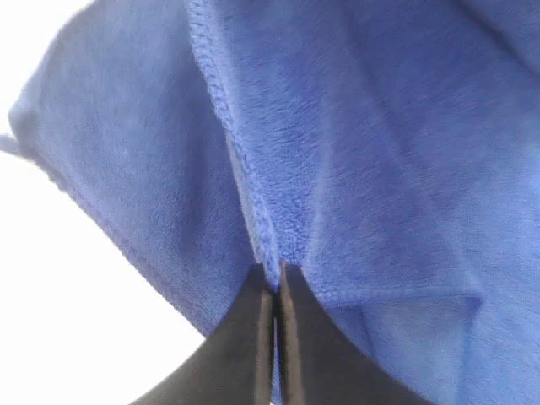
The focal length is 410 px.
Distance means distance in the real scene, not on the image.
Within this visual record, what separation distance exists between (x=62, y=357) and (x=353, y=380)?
0.167 m

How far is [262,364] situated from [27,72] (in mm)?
179

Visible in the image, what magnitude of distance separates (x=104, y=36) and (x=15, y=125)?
0.056 m

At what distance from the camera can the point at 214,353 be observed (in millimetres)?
74

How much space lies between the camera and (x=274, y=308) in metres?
0.094

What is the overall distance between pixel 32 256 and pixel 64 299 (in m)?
0.024

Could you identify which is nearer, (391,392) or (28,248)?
(391,392)

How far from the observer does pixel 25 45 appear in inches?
7.49

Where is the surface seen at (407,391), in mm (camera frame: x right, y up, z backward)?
(21, -31, -62)

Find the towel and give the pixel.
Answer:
[278,169]

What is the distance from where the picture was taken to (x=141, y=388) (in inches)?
7.63

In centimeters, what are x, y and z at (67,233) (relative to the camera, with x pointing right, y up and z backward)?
(-9.2, -2.3, -19.1)

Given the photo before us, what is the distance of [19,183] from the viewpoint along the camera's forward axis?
0.614 ft

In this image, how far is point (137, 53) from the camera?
19.7 cm

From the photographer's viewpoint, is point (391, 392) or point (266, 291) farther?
point (266, 291)

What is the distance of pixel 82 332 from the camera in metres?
0.189

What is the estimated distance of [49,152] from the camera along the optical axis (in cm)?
17.9

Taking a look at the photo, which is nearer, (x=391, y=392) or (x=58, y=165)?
(x=391, y=392)
